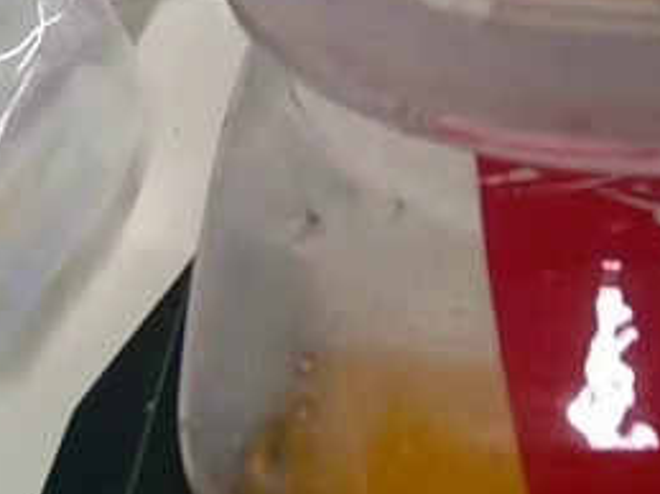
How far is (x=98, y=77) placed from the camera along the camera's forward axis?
248 mm

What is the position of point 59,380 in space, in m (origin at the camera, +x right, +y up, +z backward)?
(-0.057, -0.028, -0.224)

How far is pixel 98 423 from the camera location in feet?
0.226

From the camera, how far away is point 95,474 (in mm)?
66

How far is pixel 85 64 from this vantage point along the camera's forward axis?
0.244 m

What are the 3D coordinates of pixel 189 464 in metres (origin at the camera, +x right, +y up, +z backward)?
(-0.009, -0.013, -0.066)

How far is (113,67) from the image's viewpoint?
0.255 m

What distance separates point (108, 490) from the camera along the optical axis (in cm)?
6.5

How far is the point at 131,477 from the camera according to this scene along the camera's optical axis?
0.065 meters

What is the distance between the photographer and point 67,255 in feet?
0.799

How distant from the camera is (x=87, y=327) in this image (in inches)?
9.23
